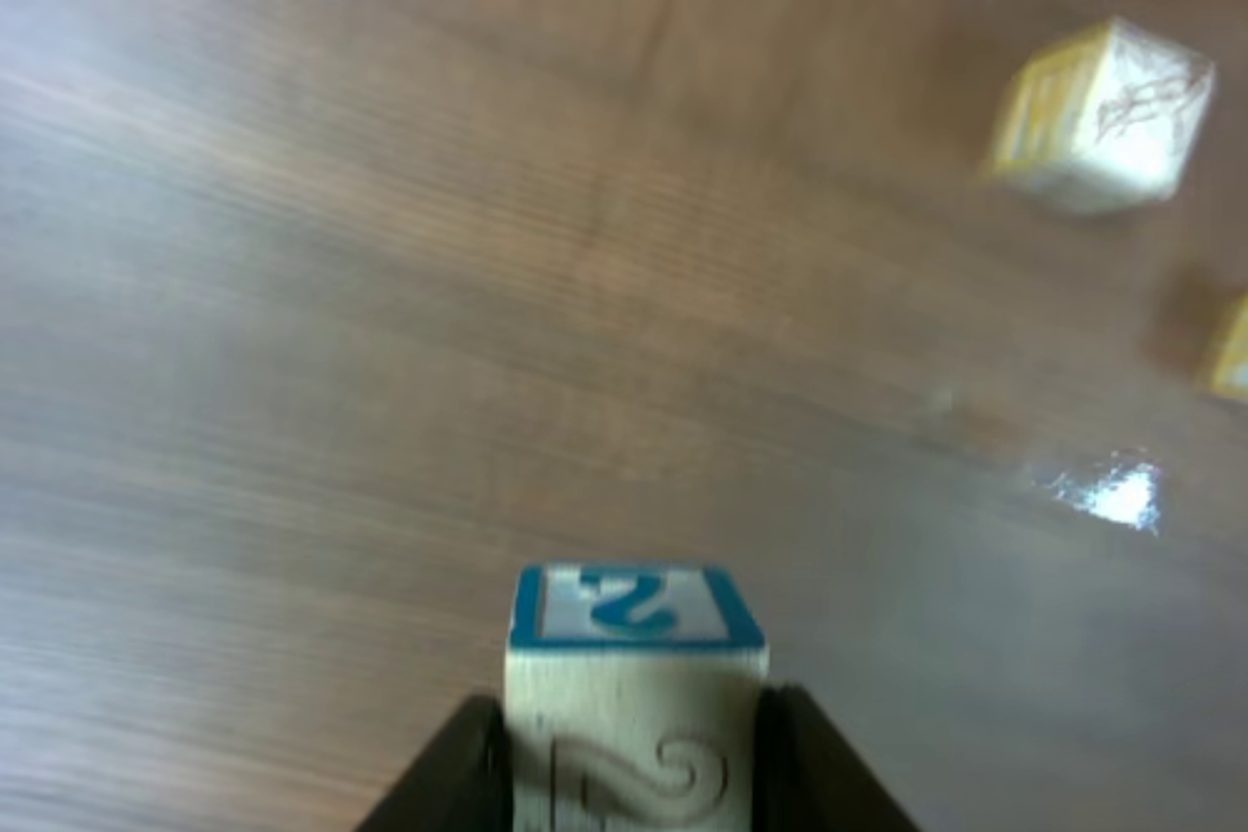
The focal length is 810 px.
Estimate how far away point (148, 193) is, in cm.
17.9
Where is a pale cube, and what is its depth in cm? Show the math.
Pixel: (1107, 108)
Endpoints: (1015, 84), (1189, 154)
Size in pixels = √((1189 - 1015)² + (154 - 84)²) = 188 px
True size ≈ 4.5 cm
Distance from the camera = focal length · true size / size in pixels = 810 · 4.5 / 188 = 19.4 cm
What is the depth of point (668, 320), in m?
0.204
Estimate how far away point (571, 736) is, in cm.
8.6
